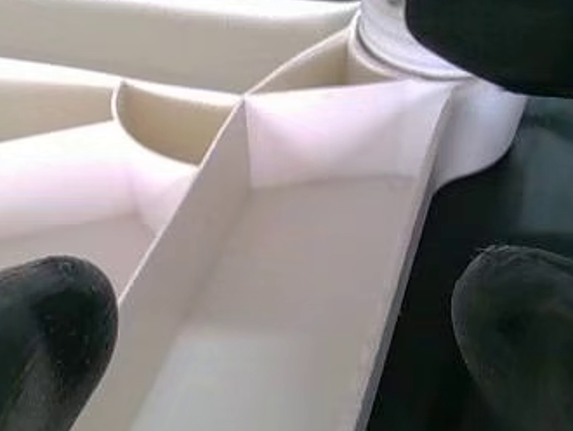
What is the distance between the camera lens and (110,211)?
195 mm

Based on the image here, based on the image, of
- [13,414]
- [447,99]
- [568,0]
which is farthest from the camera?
[447,99]

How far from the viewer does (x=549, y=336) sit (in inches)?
3.13

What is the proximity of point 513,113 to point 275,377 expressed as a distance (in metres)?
0.094

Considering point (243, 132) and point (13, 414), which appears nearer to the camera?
point (13, 414)

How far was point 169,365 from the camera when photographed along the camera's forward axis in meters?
0.158

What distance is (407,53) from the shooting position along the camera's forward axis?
17.7cm

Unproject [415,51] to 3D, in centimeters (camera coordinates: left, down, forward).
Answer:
(-3.1, -3.9, 17.6)

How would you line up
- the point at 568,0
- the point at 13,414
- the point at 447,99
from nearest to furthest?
the point at 13,414, the point at 568,0, the point at 447,99

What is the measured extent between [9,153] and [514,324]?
14.8 centimetres

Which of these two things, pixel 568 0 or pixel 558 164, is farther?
pixel 558 164

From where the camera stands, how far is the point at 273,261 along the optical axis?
17.7 cm

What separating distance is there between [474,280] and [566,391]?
25 millimetres

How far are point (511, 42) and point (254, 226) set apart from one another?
3.02 inches

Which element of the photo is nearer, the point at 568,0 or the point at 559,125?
the point at 568,0

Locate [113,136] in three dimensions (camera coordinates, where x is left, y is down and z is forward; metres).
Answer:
(0.047, -0.021, 0.189)

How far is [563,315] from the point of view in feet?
0.257

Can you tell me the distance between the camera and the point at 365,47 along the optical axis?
0.608 ft

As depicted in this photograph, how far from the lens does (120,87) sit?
0.193 m

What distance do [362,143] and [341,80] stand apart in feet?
0.064

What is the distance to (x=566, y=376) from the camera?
7.7 cm

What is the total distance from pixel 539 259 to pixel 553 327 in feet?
0.042

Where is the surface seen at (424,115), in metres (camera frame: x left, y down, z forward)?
(-0.034, -0.025, 0.183)
